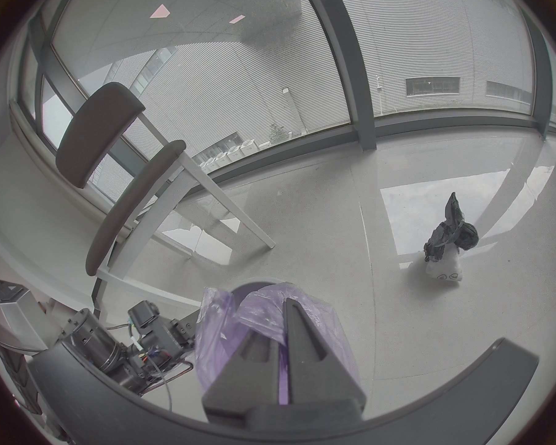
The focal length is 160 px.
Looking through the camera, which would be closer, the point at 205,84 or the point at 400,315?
the point at 400,315

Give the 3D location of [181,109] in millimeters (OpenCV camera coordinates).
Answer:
(-535, -618, 686)

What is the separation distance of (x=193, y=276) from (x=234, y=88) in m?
0.910

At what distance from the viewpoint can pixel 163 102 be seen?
640mm

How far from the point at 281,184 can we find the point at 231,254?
1.270 feet

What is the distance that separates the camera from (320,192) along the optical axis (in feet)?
2.013

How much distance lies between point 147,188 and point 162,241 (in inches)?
20.08

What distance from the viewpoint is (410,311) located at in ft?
0.945

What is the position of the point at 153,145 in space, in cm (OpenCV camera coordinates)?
(-90.1, -54.9, 89.9)

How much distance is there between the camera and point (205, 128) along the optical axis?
2.594 feet

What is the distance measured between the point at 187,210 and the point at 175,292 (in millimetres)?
615

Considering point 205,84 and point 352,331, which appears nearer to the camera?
point 352,331

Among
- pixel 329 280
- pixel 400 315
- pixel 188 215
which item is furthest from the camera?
pixel 188 215

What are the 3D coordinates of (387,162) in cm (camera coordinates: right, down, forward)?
(43.4, -23.4, 53.1)

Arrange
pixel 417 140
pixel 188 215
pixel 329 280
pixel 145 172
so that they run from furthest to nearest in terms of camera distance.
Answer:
pixel 188 215
pixel 417 140
pixel 329 280
pixel 145 172

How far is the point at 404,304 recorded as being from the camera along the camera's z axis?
30.4cm

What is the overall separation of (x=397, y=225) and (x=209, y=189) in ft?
1.740

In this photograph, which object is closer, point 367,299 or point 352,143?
point 367,299

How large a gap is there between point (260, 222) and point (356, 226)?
0.380 metres

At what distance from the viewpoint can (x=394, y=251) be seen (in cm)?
38.1

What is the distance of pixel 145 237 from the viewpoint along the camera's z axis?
0.291 m

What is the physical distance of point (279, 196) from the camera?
712 mm

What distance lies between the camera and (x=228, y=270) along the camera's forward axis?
2.024 feet
